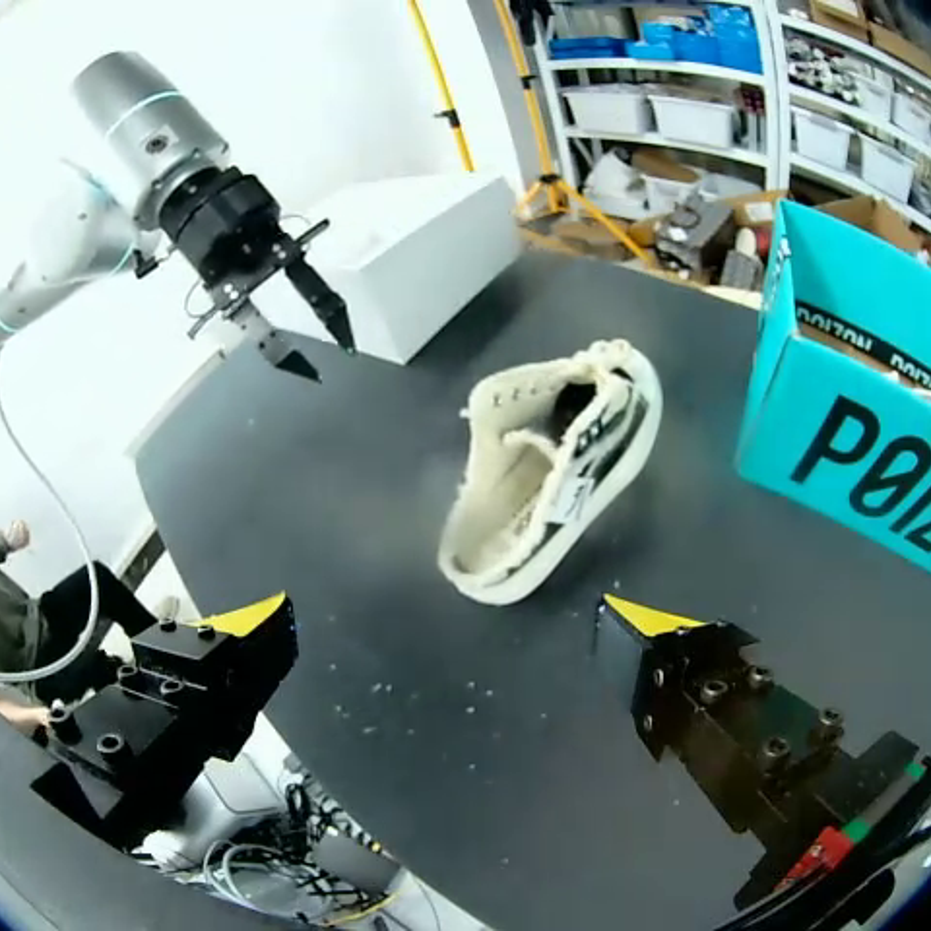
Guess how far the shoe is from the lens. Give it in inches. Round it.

~10 inches.

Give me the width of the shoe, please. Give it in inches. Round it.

~5 inches.

